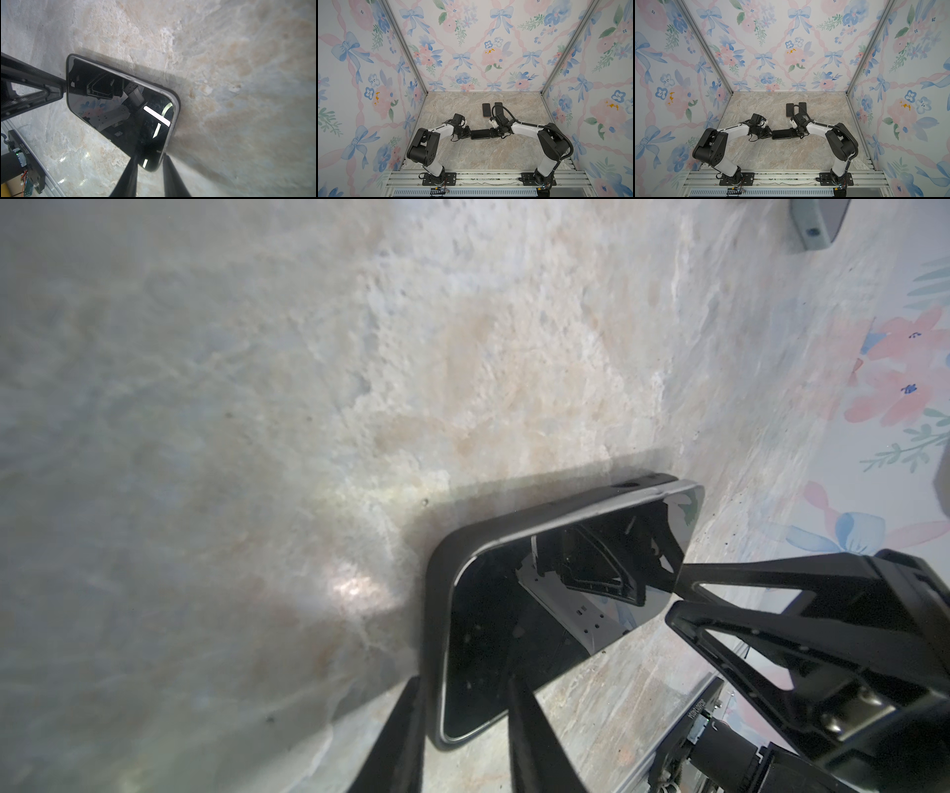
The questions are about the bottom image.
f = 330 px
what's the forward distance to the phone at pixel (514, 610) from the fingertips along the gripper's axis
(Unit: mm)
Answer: 17 mm from the fingertips.
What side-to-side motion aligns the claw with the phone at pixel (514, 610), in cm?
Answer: Roughly 1.6 cm right for the phone at pixel (514, 610).
